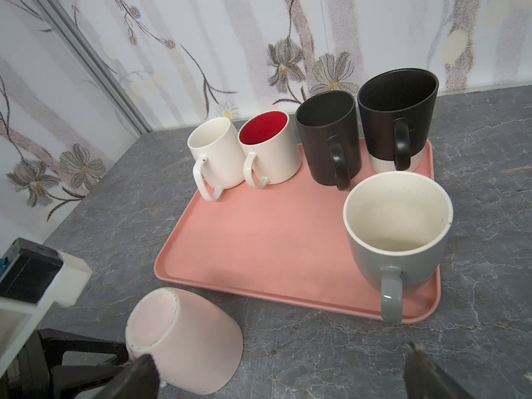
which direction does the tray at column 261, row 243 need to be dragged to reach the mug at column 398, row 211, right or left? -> right
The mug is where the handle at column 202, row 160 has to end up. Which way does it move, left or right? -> right
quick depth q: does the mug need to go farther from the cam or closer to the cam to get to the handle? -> farther
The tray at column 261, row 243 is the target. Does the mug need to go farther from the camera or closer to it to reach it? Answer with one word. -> farther
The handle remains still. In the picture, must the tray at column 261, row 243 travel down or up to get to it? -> up
